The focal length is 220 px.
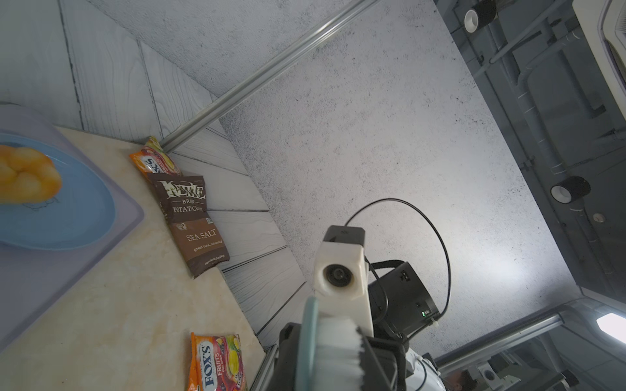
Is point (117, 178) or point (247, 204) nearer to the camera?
point (117, 178)

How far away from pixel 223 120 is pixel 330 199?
49.9 centimetres

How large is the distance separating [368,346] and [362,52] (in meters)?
0.846

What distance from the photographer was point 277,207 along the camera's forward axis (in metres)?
0.823

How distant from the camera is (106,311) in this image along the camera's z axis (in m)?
0.362

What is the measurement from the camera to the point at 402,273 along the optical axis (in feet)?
0.795

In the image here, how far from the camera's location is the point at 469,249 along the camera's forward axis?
75.9 centimetres

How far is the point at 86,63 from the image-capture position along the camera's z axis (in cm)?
43.1

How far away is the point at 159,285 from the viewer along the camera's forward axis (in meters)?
0.462

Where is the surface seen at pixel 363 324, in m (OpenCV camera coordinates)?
(0.029, 0.073, 0.144)

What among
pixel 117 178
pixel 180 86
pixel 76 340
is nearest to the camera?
pixel 76 340

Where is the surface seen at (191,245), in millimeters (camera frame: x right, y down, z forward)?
(-317, 95, 545)

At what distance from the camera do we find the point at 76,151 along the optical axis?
1.389 feet

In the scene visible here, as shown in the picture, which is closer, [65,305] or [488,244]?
[65,305]

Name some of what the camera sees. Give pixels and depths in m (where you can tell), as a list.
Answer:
- lilac tray [51, 287]
- bread roll [27, 179]
- brown chip bag [189, 220]: 0.577 m
- orange candy bag [217, 362]: 0.463 m
- blue plate [74, 223]: 0.372 m

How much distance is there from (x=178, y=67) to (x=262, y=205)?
497mm

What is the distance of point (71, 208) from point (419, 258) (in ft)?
2.963

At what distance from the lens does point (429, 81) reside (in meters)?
0.720
